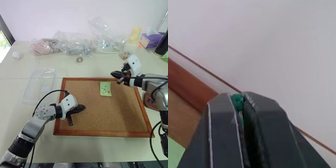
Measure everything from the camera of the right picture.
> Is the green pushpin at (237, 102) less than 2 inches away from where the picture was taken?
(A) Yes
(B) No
(B)
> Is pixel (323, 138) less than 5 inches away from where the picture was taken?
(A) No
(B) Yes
(A)
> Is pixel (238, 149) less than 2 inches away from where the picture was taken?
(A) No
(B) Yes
(A)
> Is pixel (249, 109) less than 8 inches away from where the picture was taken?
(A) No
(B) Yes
(B)
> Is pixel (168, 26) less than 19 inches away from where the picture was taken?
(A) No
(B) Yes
(B)
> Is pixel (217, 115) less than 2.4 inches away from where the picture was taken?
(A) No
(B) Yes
(A)
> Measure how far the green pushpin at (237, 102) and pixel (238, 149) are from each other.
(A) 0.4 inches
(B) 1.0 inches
(B)
